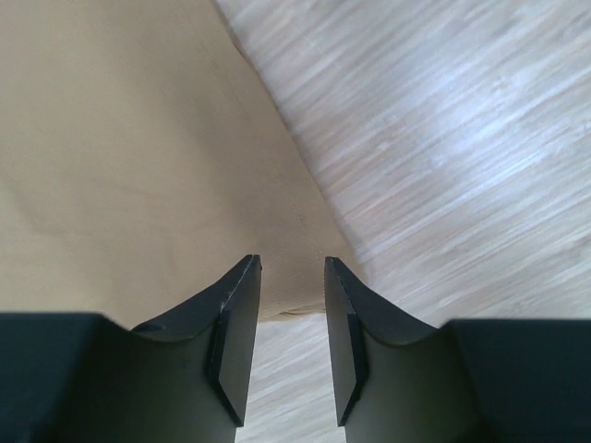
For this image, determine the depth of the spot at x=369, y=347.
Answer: about 5.9 centimetres
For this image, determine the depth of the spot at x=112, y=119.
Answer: about 18.9 centimetres
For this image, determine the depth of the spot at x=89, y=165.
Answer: about 19.9 centimetres
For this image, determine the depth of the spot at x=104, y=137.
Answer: about 19.3 centimetres
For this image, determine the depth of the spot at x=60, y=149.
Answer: about 19.9 centimetres
